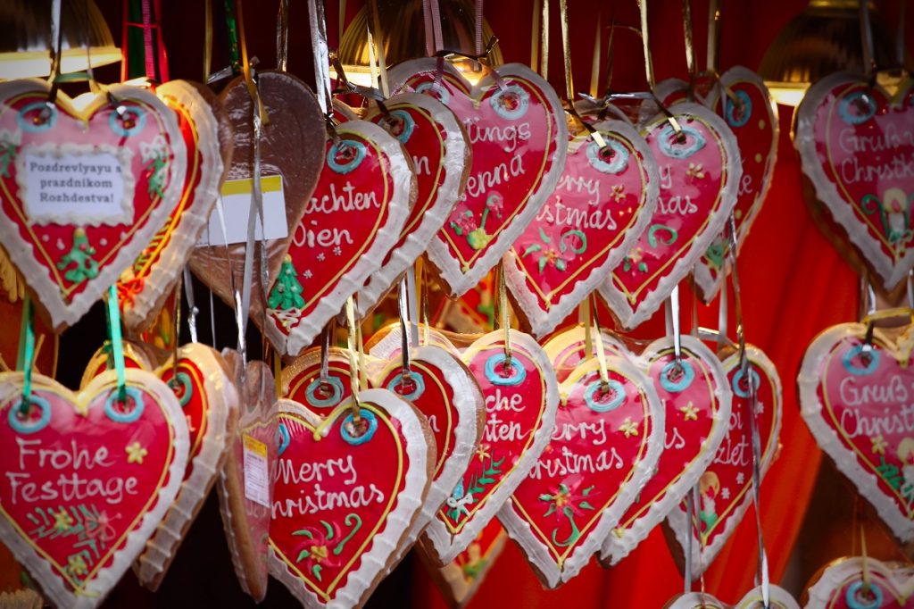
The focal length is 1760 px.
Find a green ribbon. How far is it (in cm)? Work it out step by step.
Position in the image: (27, 353)
Endpoints: (25, 415), (28, 295)
Apparent size = √((28 − 25)² + (415 − 295)²) = 120 px
True size ≈ 9.0 cm
Distance from the camera = focal length × true size / apparent size = 1760 × 9.0 / 120 = 132.0 cm
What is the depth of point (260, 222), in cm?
135.0
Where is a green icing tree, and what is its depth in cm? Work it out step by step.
Position in the image: (286, 289)
Endpoints: (284, 310), (289, 256)
Apparent size = √((289 − 284)² + (310 − 256)²) = 54 px
True size ≈ 4.2 cm
Distance from the camera = focal length × true size / apparent size = 1760 × 4.2 / 54 = 136.9 cm
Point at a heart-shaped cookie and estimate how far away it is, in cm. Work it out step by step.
Position in the image: (188, 208)
Endpoints: (139, 331), (212, 93)
Apparent size = √((212 − 139)² + (331 − 93)²) = 249 px
True size ≈ 18.3 cm
Distance from the camera = focal length × true size / apparent size = 1760 × 18.3 / 249 = 129.3 cm
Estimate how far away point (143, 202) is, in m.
1.278
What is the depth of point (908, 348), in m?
1.589
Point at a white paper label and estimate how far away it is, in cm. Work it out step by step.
Position in the image: (75, 185)
Endpoints: (17, 179), (130, 196)
Apparent size = √((130 − 17)² + (196 − 179)²) = 114 px
True size ≈ 8.3 cm
Distance from the camera = focal length × true size / apparent size = 1760 × 8.3 / 114 = 128.1 cm
